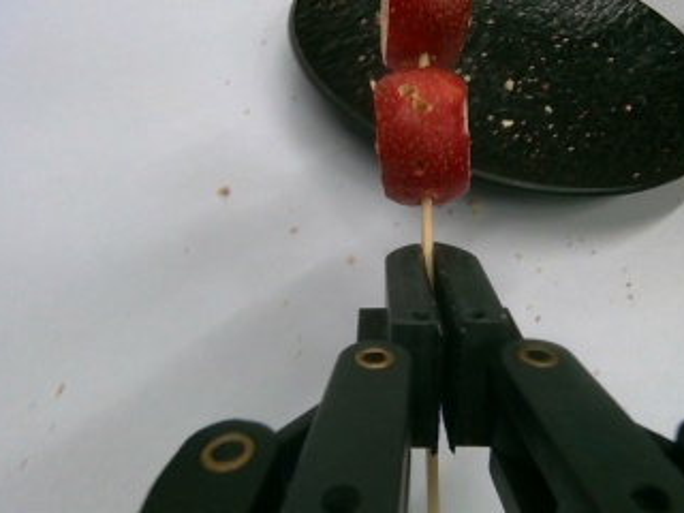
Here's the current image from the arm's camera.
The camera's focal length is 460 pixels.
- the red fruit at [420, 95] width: 0.7 in
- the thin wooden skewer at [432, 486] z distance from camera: 3.4 in
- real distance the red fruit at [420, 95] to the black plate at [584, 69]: 7.5 in
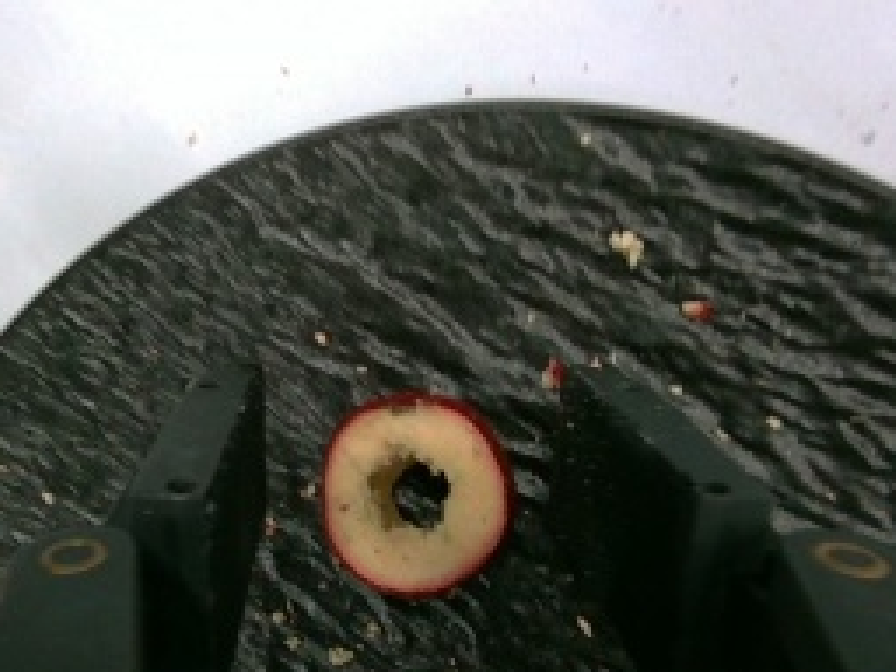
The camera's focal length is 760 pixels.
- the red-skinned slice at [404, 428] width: 1.1 in
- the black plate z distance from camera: 4.9 in
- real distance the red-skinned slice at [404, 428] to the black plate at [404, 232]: 1.4 in
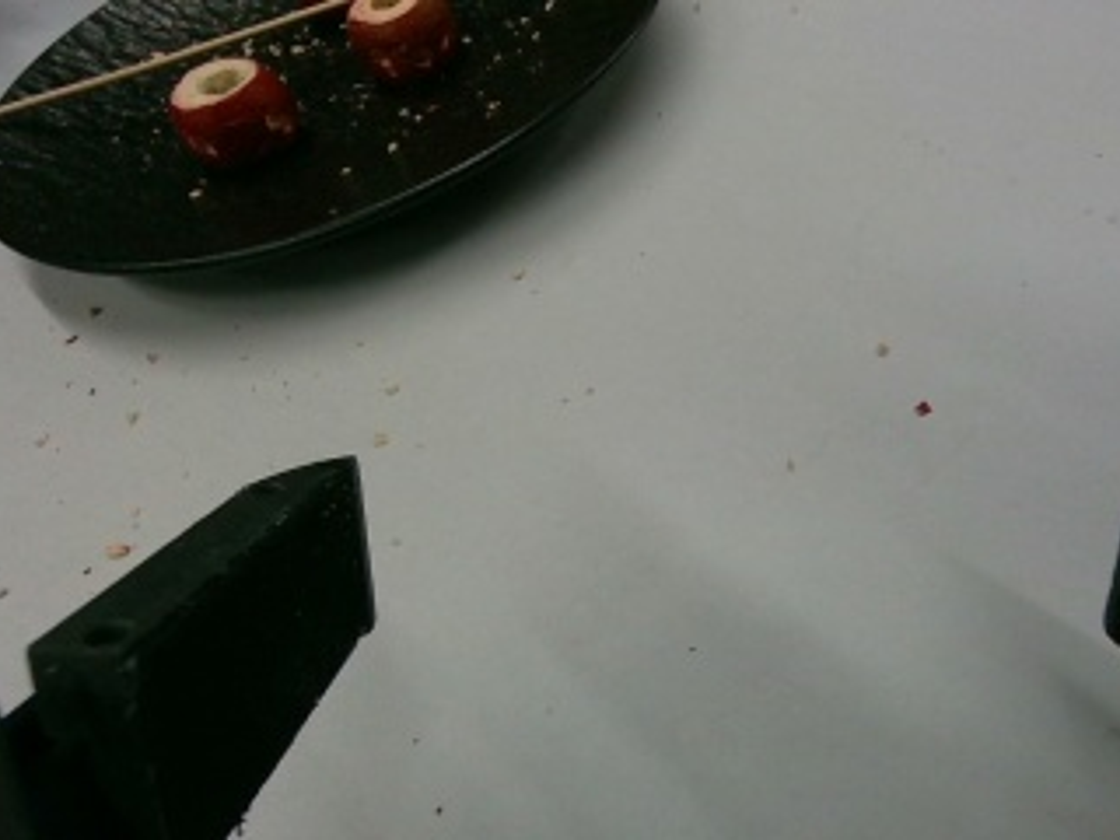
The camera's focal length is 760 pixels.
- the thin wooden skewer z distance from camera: 9.9 in
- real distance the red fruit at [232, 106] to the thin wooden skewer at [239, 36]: 3.1 in
